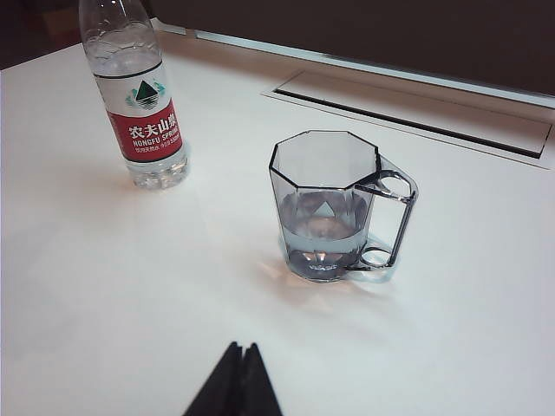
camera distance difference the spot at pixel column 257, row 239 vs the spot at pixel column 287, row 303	5.7 centimetres
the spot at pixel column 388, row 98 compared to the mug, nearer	the mug
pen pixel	not in the image
